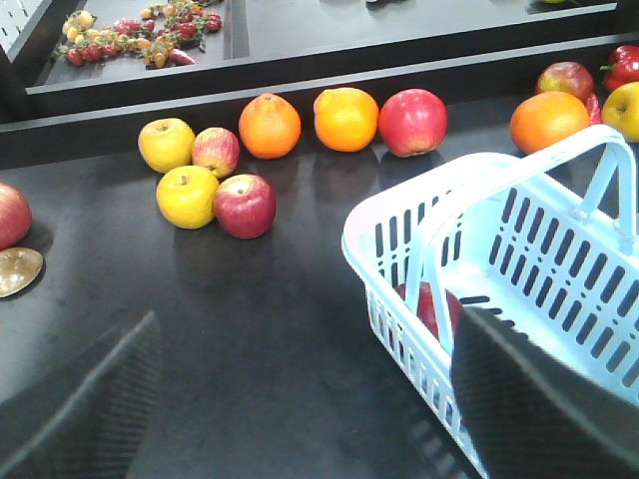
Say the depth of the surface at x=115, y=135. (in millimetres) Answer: 766 millimetres
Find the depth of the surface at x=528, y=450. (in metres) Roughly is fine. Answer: 0.09 metres
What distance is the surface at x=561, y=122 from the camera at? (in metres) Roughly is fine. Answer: 0.62 metres
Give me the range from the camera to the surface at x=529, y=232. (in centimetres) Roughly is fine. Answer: 48 centimetres
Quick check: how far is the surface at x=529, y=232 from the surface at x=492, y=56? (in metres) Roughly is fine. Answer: 0.38 metres
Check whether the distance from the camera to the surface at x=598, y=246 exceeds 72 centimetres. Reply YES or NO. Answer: NO
